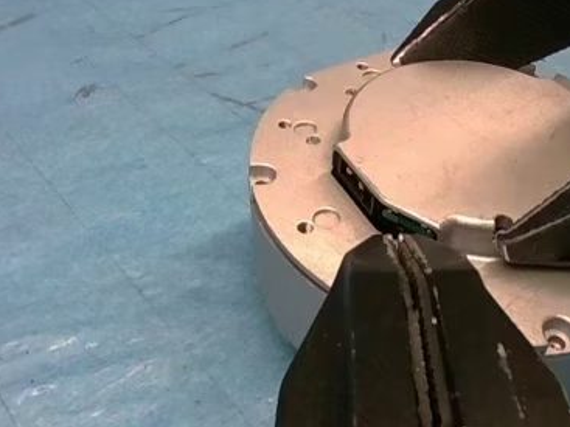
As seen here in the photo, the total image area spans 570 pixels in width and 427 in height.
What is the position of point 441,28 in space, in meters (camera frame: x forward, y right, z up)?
(0.139, 0.037, 0.043)

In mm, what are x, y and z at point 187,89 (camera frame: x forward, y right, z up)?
(221, -34, 44)

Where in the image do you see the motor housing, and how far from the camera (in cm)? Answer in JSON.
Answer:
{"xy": [297, 274], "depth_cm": 11.3}

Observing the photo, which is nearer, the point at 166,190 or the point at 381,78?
the point at 381,78

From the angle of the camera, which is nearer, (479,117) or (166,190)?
(479,117)

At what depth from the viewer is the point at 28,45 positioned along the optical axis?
24.2 centimetres

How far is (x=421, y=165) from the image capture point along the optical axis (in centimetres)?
12.1

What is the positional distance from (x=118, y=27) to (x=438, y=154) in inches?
6.91

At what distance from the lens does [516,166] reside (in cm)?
11.8

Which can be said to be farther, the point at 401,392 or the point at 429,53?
the point at 429,53

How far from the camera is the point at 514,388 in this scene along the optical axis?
0.062 m

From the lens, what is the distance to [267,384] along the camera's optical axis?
134 mm

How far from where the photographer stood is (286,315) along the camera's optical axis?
12.8cm

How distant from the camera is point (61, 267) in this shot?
0.159 m

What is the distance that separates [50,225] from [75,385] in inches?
2.06

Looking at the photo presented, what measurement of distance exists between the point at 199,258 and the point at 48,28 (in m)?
0.144

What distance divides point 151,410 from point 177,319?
0.023 meters

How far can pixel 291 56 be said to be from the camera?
9.36 inches
